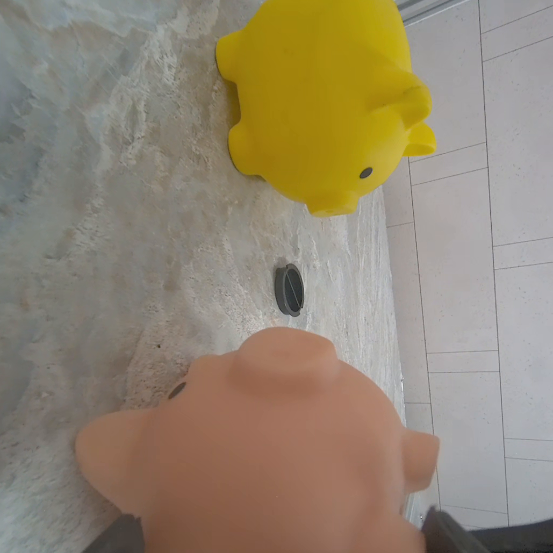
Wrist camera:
Robot: what's my move to the yellow piggy bank in my own frame, on all axes? Use inches. right by 0.7 inches; up by 3.8 inches; forward by 6.0 inches
